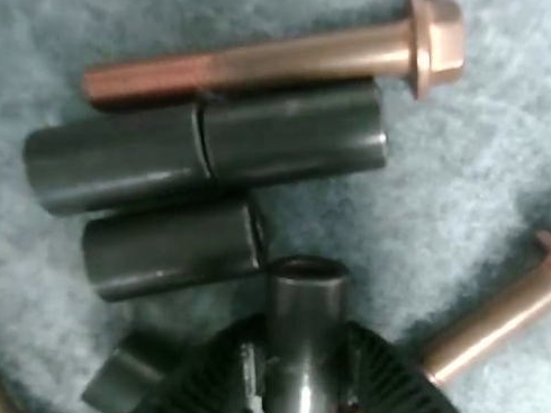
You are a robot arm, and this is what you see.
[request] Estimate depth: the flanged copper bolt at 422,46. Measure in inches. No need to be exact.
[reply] 4
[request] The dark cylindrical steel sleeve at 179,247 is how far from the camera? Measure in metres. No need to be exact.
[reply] 0.10
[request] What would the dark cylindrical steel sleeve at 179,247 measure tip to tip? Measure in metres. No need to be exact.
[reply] 0.03
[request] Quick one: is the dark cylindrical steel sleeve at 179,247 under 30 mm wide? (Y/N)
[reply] Y
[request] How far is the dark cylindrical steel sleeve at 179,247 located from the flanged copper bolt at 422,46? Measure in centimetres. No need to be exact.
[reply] 6
